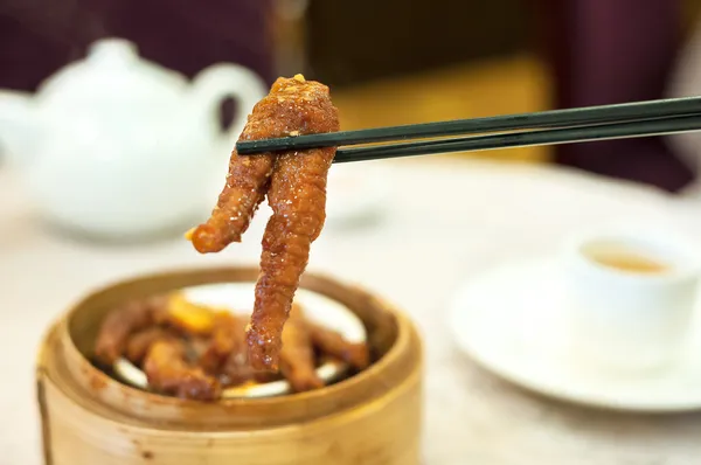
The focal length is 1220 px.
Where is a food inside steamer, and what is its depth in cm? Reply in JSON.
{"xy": [214, 351], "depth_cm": 47.5}
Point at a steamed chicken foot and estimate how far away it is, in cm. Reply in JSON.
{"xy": [292, 227], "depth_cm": 39.3}
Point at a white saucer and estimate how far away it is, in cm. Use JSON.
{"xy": [244, 306], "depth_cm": 51.6}
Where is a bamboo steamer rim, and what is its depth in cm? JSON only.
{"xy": [236, 403], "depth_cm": 43.0}
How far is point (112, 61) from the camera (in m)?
0.754
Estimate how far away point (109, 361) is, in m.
0.474
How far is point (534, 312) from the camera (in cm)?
62.8
